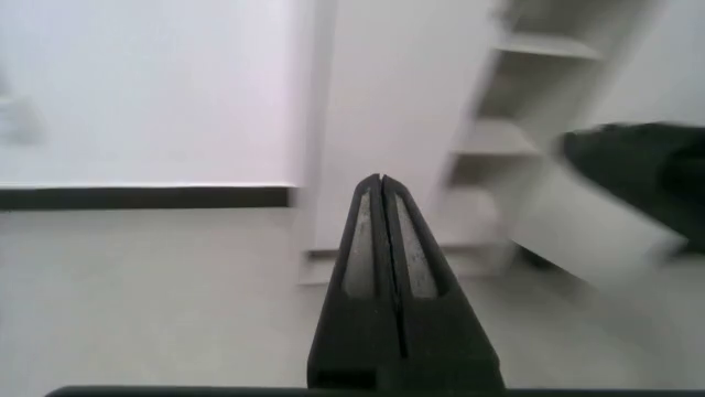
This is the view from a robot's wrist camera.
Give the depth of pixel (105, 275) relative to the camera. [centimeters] About 85.5 centimeters
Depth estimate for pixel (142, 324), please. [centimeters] About 79.5 centimeters
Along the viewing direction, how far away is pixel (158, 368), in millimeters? About 740 millimeters
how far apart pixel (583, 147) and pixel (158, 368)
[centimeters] About 85.0 centimeters
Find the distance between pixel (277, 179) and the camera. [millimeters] About 1015 millimeters
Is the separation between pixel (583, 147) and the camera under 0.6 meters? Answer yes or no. Yes
